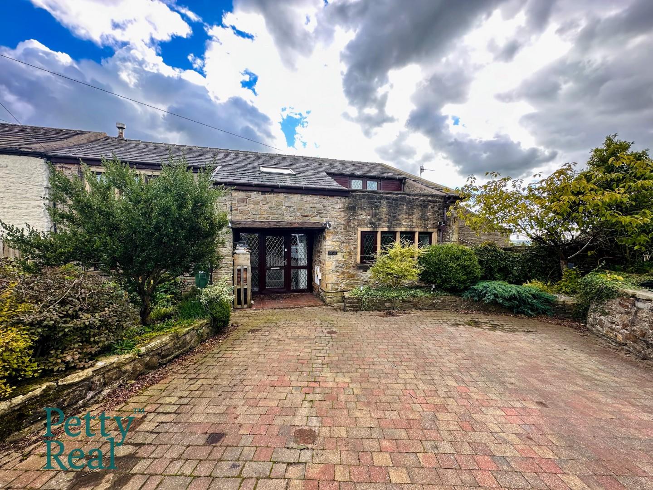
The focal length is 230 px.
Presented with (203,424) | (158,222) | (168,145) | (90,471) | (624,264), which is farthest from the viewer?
(168,145)

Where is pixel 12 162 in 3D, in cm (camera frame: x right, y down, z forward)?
(-993, -261, 738)

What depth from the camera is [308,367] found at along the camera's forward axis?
3.95m

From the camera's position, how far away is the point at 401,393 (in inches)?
129

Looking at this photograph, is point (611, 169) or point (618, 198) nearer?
point (618, 198)

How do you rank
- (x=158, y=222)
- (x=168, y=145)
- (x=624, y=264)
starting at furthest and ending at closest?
1. (x=168, y=145)
2. (x=624, y=264)
3. (x=158, y=222)

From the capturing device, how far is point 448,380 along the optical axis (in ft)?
11.8

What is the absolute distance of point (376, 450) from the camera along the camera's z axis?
7.73 ft

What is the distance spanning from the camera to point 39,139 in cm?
836

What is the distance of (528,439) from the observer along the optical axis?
99.2 inches

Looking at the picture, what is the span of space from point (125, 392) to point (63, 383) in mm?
716

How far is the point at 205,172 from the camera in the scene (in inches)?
184

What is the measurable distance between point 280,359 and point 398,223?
6857 millimetres

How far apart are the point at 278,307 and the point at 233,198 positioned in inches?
150

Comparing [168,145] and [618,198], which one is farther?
[168,145]

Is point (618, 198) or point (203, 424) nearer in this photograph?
point (203, 424)

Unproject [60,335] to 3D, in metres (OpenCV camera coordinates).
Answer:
(-3.39, 1.15, 2.97)

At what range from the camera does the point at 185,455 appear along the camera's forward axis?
227 cm

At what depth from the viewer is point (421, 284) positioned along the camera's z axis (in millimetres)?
9227

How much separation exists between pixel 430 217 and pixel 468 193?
1.57 metres

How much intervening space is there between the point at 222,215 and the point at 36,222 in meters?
7.77

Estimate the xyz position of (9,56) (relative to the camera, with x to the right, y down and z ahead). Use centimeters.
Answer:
(-971, -577, 714)

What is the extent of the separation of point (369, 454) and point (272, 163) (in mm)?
10851
